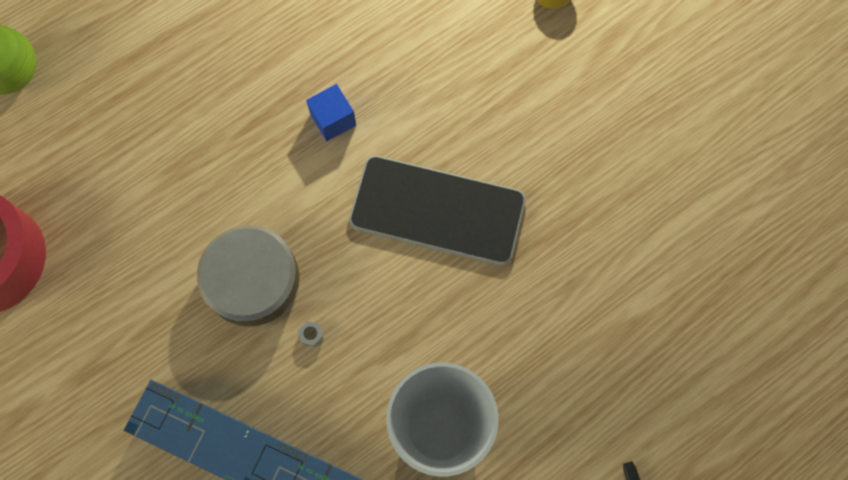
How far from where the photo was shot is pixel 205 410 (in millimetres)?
737

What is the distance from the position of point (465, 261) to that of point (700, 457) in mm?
261

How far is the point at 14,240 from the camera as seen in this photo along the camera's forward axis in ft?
2.509

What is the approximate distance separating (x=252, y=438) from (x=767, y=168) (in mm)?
522

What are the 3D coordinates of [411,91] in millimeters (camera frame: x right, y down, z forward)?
(-12, -141, 855)

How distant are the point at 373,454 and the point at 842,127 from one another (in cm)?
52.9

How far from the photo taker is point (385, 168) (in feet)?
2.707

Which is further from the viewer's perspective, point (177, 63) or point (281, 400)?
point (177, 63)

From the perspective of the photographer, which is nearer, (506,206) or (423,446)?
(423,446)

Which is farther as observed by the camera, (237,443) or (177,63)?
(177,63)

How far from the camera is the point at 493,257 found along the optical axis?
2.632 ft

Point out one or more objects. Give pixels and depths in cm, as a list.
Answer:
- cup (442, 419): 76.7 cm
- can (248, 275): 77.0 cm

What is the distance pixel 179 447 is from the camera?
2.390 feet

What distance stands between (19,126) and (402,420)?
1.500 ft

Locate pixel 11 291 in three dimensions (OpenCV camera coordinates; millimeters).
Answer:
(-355, 44, 775)

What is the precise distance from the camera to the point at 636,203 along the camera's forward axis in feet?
2.706

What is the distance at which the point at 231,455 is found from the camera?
2.385 ft

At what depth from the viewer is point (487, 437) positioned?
0.682 metres
